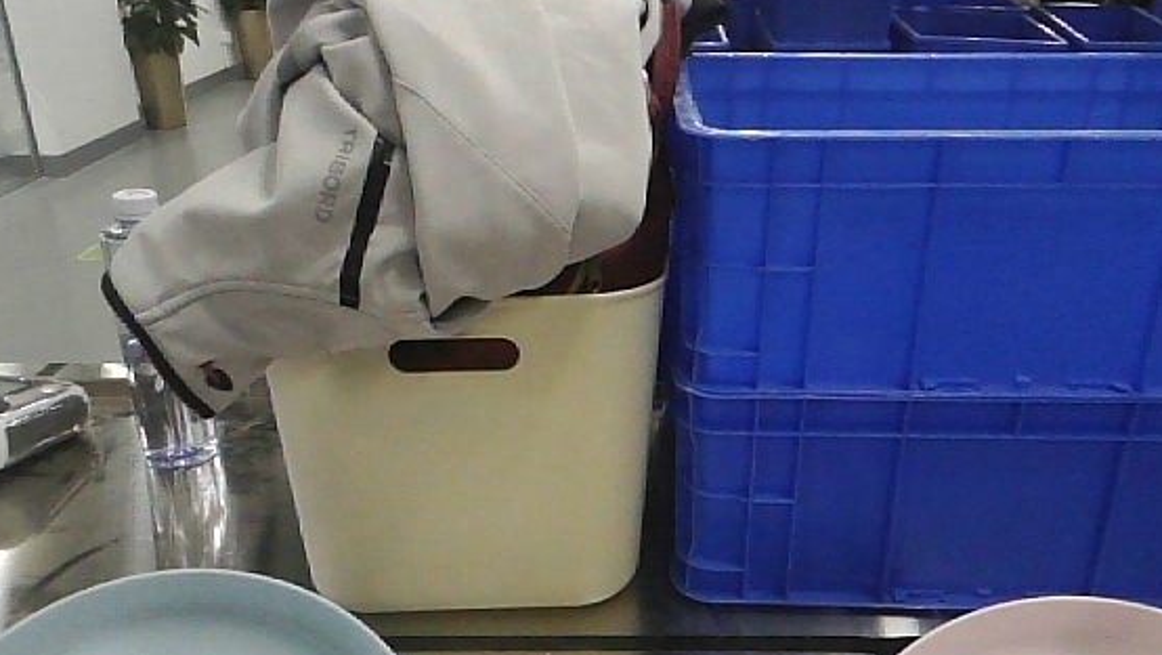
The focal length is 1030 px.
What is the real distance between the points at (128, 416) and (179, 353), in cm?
53.7
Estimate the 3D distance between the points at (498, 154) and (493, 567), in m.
0.291
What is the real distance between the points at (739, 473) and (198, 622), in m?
0.378
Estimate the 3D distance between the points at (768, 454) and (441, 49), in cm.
31.7
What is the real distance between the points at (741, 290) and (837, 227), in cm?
6.6
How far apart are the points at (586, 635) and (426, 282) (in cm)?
30.3
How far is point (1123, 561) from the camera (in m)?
0.691
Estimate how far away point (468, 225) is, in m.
0.492
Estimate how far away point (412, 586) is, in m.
0.682
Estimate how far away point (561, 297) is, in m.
0.606
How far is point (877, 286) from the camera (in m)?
0.609
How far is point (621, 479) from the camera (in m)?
0.666
